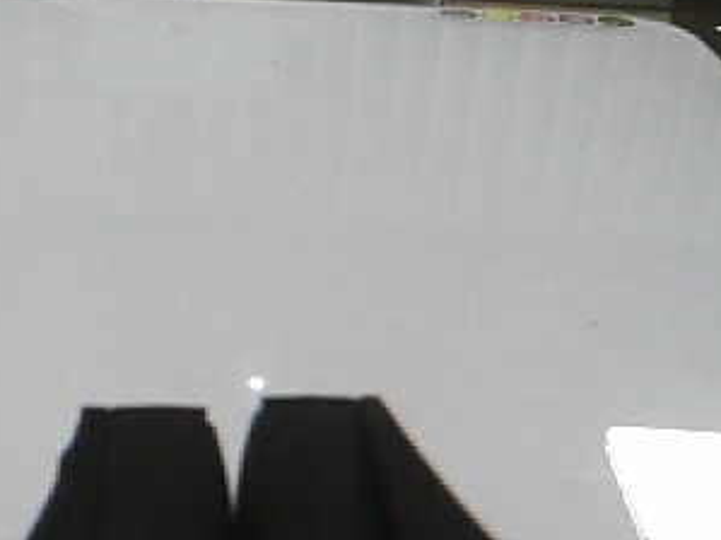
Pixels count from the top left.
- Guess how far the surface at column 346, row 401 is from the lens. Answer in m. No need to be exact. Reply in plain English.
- 0.11 m, roughly.
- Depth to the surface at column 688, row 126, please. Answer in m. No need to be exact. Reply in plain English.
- Approximately 0.73 m.
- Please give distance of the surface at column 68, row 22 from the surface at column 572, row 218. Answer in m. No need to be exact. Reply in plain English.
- That's roughly 0.38 m.
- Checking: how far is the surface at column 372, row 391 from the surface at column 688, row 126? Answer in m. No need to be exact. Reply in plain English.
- About 0.35 m, straight-line.
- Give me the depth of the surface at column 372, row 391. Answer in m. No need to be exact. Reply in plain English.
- 0.46 m.
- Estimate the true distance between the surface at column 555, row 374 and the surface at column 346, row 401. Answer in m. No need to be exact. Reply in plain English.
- Roughly 0.38 m.
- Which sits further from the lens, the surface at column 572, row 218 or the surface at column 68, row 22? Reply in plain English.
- The surface at column 68, row 22 is the more distant one.
